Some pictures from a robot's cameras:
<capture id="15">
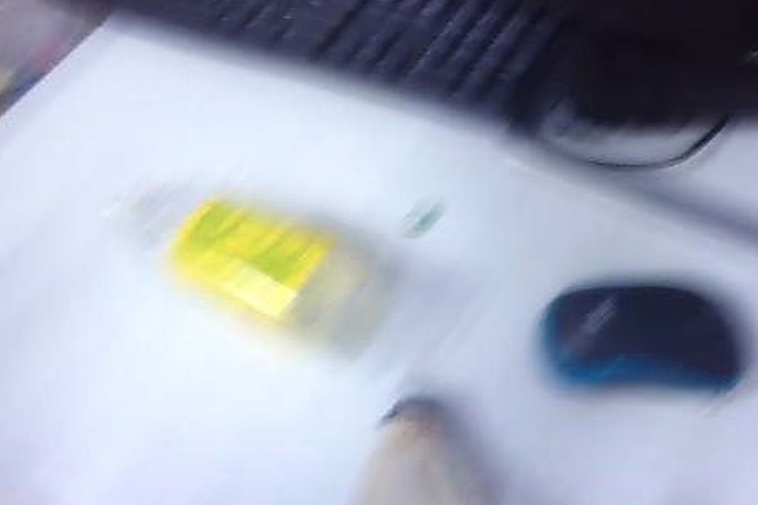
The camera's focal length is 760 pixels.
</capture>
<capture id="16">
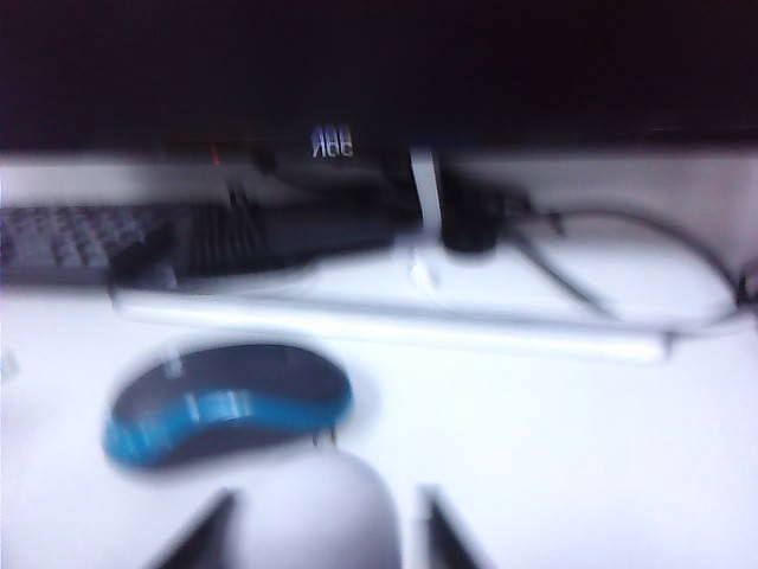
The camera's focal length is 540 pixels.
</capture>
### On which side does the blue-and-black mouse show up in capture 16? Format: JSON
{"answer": "left"}

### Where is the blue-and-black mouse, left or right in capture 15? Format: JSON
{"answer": "right"}

